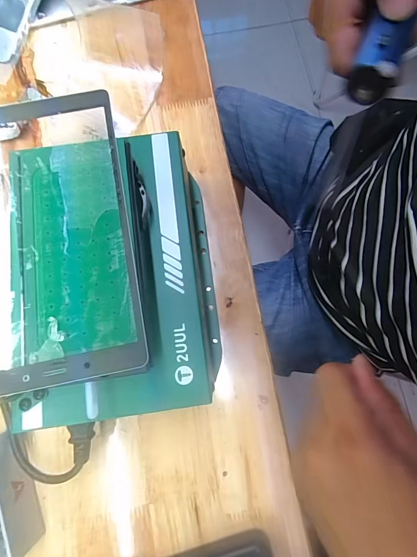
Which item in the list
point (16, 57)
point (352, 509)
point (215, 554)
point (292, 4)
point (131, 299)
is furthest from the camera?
point (292, 4)

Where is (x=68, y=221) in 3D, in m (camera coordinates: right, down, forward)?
(-0.097, -0.041, 0.225)

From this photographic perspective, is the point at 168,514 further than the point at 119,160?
Yes

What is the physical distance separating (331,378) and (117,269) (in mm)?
155

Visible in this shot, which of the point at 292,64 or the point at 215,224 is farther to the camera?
the point at 292,64

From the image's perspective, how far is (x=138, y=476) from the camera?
332mm

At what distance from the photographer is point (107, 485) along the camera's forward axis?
33.3cm

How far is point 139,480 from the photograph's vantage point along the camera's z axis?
1.089 ft

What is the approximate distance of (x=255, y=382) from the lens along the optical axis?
1.118 feet

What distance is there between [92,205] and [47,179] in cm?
3.9

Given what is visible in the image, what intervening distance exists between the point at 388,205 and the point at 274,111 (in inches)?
14.24

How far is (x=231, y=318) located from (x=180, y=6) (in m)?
0.405

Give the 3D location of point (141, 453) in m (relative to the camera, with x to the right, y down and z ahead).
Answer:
(-0.065, 0.170, 0.335)

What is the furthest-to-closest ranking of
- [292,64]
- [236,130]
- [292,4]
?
[292,4] → [292,64] → [236,130]

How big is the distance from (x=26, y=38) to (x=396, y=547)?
585mm

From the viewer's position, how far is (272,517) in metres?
0.322

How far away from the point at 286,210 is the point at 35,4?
0.476 m

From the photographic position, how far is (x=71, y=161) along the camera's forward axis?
0.230m

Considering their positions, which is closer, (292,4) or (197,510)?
(197,510)

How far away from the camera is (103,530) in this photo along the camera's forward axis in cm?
32.7

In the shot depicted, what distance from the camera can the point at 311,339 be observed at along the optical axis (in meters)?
0.487

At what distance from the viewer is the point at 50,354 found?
21.5 centimetres

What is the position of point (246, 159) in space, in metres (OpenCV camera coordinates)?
(0.075, -0.234, 0.602)
